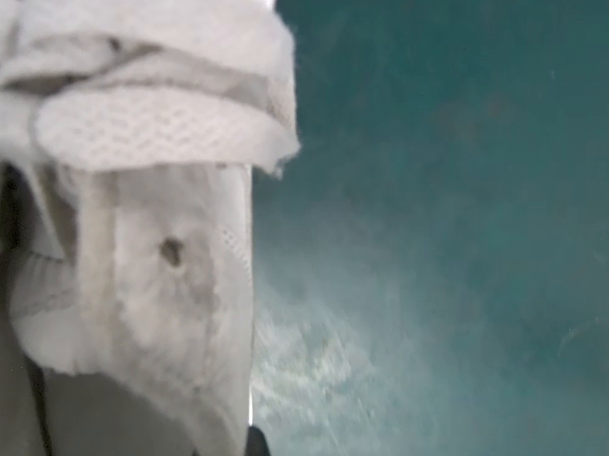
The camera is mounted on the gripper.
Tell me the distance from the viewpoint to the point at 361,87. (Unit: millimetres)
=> Around 177 mm.
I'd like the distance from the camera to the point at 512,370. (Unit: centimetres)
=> Around 21.9 cm.
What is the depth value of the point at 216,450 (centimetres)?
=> Around 7.6 cm.
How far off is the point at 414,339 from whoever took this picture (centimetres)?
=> Around 20.3 cm.
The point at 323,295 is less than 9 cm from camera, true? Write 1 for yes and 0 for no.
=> 0
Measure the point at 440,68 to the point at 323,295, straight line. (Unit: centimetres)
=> Around 10.2 cm.
